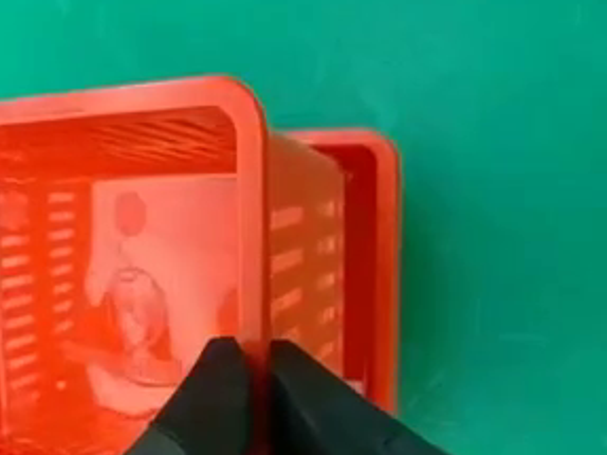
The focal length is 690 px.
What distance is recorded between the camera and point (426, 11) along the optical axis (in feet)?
0.78

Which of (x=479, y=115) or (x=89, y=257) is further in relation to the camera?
(x=479, y=115)

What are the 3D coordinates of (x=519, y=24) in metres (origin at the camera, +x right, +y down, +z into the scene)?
(0.066, -0.064, 0.232)

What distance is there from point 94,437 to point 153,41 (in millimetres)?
150

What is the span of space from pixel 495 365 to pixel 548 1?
11.7cm

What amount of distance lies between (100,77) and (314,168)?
0.16m

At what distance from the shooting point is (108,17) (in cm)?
26.7

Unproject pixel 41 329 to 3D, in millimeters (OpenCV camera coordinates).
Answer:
(-85, 33, 212)

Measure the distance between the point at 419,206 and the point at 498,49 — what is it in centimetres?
5.5

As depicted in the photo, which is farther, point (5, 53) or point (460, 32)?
point (5, 53)

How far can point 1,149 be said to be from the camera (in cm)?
15.5

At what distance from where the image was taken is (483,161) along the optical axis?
23.7 centimetres

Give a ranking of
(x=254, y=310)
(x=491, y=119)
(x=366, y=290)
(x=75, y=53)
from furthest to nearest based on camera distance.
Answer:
(x=75, y=53) > (x=491, y=119) > (x=366, y=290) > (x=254, y=310)

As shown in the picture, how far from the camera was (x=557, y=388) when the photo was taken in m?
0.23

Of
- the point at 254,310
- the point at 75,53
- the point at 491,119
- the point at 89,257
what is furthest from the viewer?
the point at 75,53

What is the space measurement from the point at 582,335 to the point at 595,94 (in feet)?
0.25

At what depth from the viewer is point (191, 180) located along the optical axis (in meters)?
0.19

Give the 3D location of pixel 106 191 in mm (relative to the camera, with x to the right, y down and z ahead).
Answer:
(-60, -11, 202)

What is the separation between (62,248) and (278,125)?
0.09 metres

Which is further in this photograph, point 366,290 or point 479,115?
point 479,115

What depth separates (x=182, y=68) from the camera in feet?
0.85

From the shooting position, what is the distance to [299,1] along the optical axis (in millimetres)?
249

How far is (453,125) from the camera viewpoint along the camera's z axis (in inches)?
9.38
